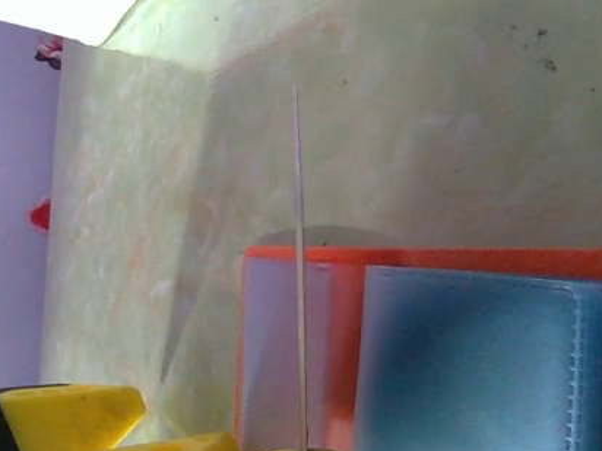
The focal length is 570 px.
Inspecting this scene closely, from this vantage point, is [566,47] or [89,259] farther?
[89,259]

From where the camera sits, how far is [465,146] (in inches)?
5.06

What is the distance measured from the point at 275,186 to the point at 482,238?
89 millimetres

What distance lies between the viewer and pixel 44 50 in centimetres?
60.8

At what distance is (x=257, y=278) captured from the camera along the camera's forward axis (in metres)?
0.188

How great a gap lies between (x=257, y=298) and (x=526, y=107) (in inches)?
4.10

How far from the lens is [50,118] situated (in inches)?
24.06

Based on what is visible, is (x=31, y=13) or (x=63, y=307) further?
(x=63, y=307)

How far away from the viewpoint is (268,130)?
202 millimetres

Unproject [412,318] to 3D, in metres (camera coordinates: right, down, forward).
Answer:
(0.023, 0.019, 0.115)

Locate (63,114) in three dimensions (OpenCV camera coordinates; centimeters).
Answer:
(-21.1, -9.8, 50.7)

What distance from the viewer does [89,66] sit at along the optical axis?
0.439 meters

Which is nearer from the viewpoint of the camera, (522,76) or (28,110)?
(522,76)

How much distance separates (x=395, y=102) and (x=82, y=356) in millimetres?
325

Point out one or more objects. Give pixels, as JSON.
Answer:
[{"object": "thin dark card", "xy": [300, 273]}]

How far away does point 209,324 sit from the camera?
8.94 inches

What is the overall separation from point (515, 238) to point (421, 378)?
0.112 ft

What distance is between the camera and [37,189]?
60.4 centimetres
